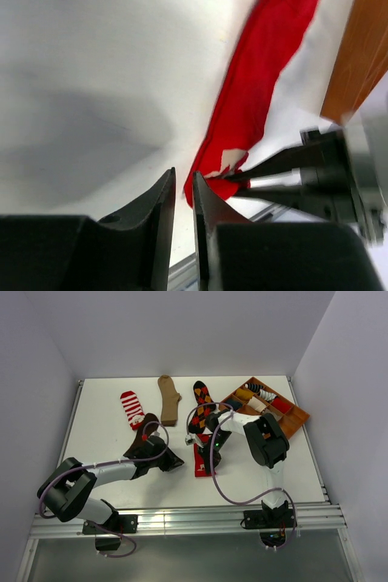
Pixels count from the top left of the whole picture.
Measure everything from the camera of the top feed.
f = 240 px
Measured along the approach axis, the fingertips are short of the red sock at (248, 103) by 92 millimeters.
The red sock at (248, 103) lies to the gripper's right.
